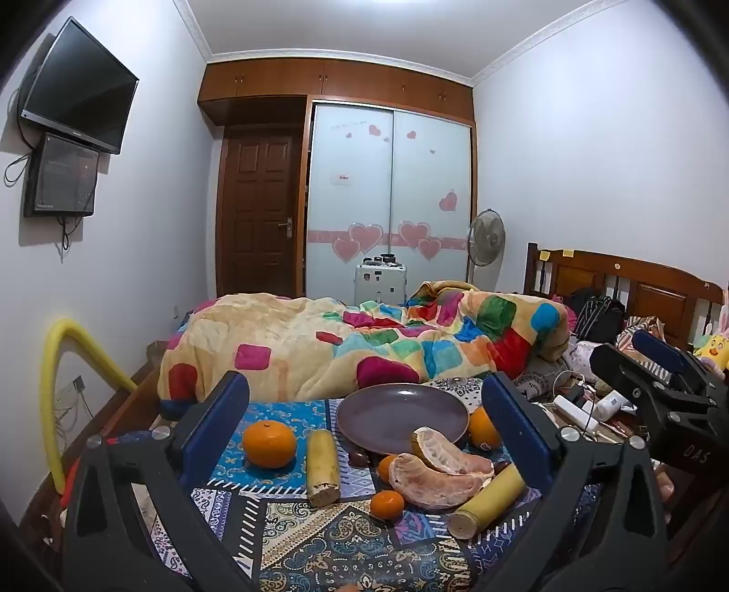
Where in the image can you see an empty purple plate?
(401, 417)

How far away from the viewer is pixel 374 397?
0.44 metres

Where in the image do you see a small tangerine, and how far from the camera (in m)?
[387, 505], 0.206 m

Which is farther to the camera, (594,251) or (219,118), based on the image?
(219,118)

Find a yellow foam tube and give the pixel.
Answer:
[48, 391]

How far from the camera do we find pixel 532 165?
1558 millimetres

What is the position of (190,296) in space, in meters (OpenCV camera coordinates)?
(-1.545, 0.027, 2.132)

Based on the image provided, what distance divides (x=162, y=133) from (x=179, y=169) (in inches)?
16.49

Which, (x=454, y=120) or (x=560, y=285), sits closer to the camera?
(x=560, y=285)

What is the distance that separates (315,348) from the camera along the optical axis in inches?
27.99

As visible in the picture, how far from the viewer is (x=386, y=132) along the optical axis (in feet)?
6.83

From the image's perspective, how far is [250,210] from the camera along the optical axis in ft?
8.35

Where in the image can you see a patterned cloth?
(318,542)

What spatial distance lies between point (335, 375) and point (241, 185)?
100.07 inches

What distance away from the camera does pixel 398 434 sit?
354 millimetres

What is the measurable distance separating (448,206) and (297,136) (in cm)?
164.7

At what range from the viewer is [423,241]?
2.31m

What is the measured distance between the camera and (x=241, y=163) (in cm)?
242.6

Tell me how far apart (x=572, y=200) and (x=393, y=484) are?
5.738 feet

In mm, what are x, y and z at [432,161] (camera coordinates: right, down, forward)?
(581, -1146, 2191)

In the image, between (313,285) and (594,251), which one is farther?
(313,285)

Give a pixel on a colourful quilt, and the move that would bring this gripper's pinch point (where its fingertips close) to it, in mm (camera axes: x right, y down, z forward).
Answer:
(364,345), offset (-2, 96, 563)
